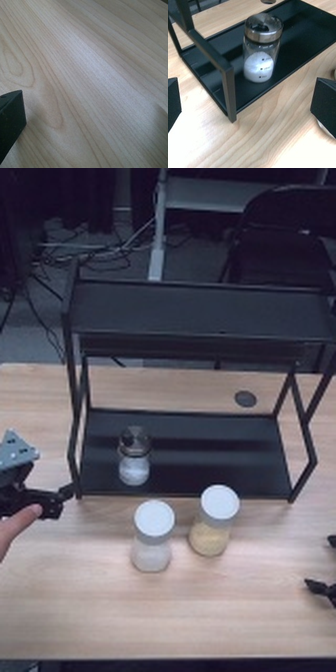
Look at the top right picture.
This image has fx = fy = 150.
Measured across, the shaker at (259, 48) comes to 6 centimetres.
The physical length of the shaker at (259, 48) comes to roughly 11 centimetres.
The shaker at (259, 48) is at a depth of 22 centimetres.
